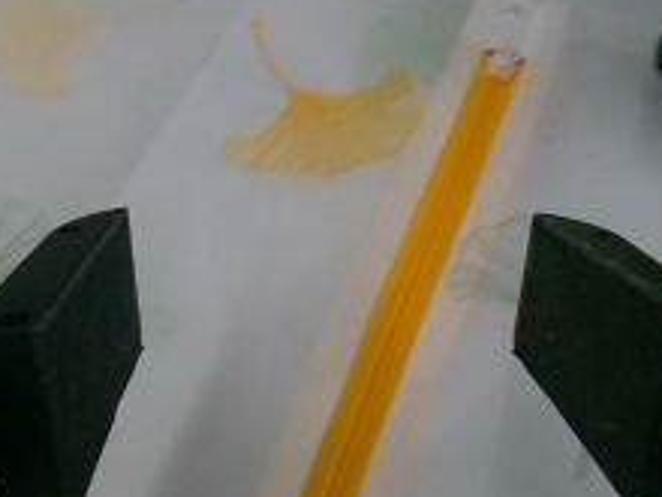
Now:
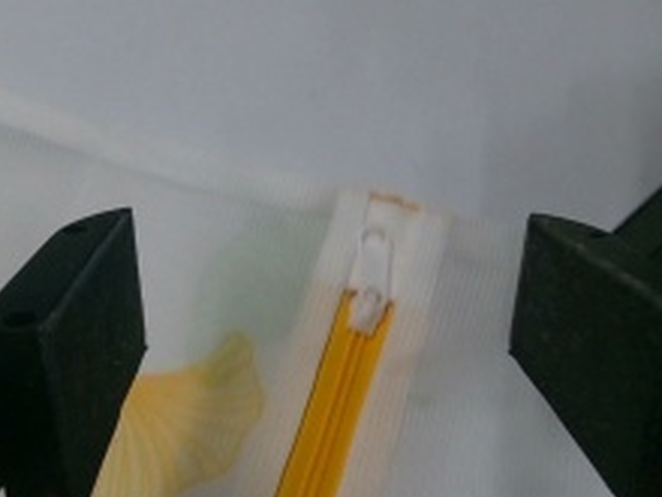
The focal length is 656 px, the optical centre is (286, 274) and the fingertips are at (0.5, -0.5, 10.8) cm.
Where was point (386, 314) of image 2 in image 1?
[519, 68]
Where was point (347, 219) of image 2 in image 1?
[487, 2]
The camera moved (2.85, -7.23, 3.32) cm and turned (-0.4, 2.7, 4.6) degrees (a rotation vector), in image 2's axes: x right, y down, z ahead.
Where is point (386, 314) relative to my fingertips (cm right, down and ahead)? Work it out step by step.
In image 1: (519, 68)
Lens distortion: small
Without the rotation = (519, 68) rotated by (0.4, -2.7, -4.6) degrees = (468, 49)
Parallax in y = 49 - 314 = -265 px
Pixels from centre = 49 - 274 = -225 px
Depth = (focal length × move down - pixels from centre × move ahead) / parallax = (656 × (-7.23) - (-225) × 3.32) / (-265) = (-4742.88 - (-747)) / (-265) = -3995.88 / (-265) = 15.1 cm
Right of the camera = (x - centre x) × depth / focal length = (386 - 286) × 15.1 / 656 = 2.3 cm
Down from the camera = (y - centre y) × depth / focal length = (314 - 274) × 15.1 / 656 = 0.9 cm
Offset = (right, down, depth) - fingertips = (2.3, 0.9, 15.1) - (0.5, -0.5, 10.8) = (1.8, 1.4, 4.3) cm
If I closed now, would that point be between the fingertips? no
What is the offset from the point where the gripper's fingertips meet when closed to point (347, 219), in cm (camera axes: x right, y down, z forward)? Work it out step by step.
In image 1: (487, 2)
Lens distortion: small
Without the rotation = (487, 2) rotated by (0.4, -2.7, -4.6) degrees = (432, -14)
Parallax in y = -14 - 219 = -233 px
Pixels from centre = -14 - 274 = -288 px
Depth = (focal length × move down - pixels from centre × move ahead) / parallax = (656 × (-7.23) - (-288) × 3.32) / (-233) = (-4742.88 - (-956.16)) / (-233) = -3786.72 / (-233) = 16.3 cm
Right of the camera = (x - centre x) × depth / focal length = (347 - 286) × 16.3 / 656 = 1.5 cm
Down from the camera = (y - centre y) × depth / focal length = (219 - 274) × 16.3 / 656 = -1.4 cm
Offset = (right, down, depth) - fingertips = (1.5, -1.4, 16.3) - (0.5, -0.5, 10.8) = (1.0, -0.9, 5.5) cm
If I closed now, would that point be between the fingertips? no
